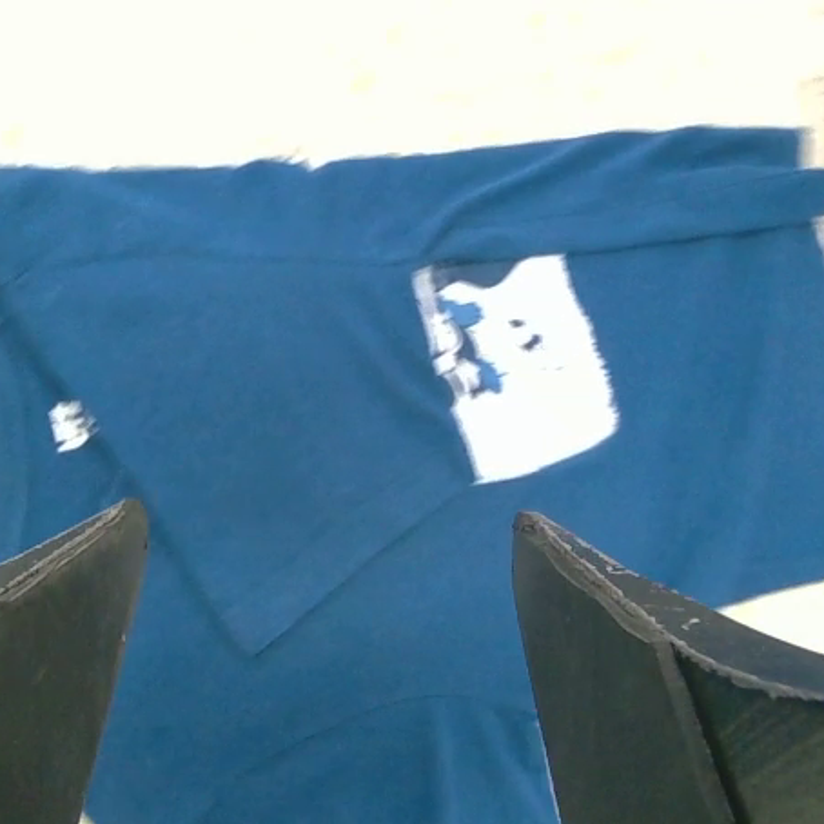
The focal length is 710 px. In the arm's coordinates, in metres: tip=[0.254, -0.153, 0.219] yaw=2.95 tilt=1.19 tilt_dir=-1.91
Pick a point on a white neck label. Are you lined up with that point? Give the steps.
White neck label: pixel (71, 423)
Spot straight below the gripper: (193, 590)
Offset right in the image ≈ -0.062 m
Offset up in the image ≈ 0.074 m
Image right, in the arm's axes = (cos(yaw), sin(yaw)) = (cos(2.95), sin(2.95)) = (-0.982, 0.190)
Image up, in the arm's axes = (-sin(yaw), cos(yaw)) = (-0.190, -0.982)
Move = offset right × image right + offset up × image up = -0.062 × (-0.982, 0.190) + 0.074 × (-0.190, -0.982) = (0.047, -0.084) m
New position = tip + move = (0.254, -0.153) + (0.047, -0.084) = (0.301, -0.237) m
Distance to move = √(0.047² + (-0.084)²) = 0.096 m
Lined up (within 0.02 m)? 0.096 ≥ 0.02, so no
